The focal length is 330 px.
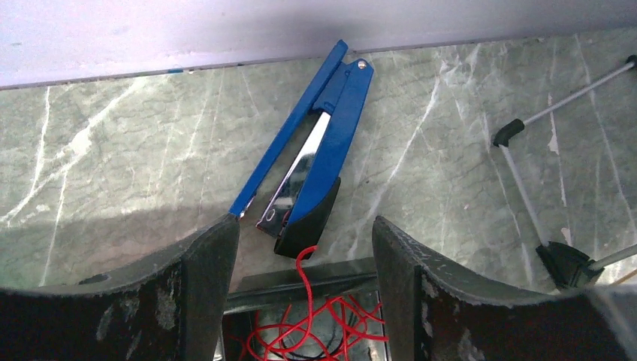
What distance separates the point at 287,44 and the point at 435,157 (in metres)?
0.143

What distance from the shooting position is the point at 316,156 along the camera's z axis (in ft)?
0.733

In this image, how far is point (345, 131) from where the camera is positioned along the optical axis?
8.89 inches

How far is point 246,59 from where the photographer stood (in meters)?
0.254

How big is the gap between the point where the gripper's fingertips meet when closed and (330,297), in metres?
0.052

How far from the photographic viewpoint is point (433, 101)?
10.15 inches

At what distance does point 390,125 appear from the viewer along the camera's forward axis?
0.835 ft

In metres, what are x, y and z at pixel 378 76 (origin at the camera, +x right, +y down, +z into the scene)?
(0.048, -0.084, 0.255)

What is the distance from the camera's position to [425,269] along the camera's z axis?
0.084 metres

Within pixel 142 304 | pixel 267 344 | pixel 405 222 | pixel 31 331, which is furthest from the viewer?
pixel 405 222

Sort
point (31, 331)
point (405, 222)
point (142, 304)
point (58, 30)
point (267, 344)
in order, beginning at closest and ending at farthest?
point (31, 331)
point (142, 304)
point (58, 30)
point (267, 344)
point (405, 222)

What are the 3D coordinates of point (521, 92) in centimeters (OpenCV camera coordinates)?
(16.8, -7.4, 26.4)

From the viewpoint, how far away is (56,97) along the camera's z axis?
23.7 centimetres

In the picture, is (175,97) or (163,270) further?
(175,97)

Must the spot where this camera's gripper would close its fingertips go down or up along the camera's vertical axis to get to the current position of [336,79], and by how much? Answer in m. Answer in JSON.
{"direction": "up", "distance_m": 0.089}

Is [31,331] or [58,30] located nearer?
[31,331]

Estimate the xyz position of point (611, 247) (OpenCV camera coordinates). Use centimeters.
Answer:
(24.3, 5.3, 26.5)

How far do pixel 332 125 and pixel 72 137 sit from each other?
0.627 ft

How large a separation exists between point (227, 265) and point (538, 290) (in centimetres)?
25.6

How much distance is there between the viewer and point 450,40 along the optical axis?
264mm

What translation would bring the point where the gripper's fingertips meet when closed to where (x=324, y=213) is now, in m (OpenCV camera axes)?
(0.010, 0.004, 0.073)

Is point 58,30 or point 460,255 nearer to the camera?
point 58,30

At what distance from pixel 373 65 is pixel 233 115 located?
0.116 m

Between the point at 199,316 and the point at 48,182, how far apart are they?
213 mm

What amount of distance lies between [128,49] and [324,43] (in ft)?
0.447

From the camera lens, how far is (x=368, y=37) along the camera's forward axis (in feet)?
0.788

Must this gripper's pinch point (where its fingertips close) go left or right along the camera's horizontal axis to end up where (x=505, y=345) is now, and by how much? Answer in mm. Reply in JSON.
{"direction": "right", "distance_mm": 35}
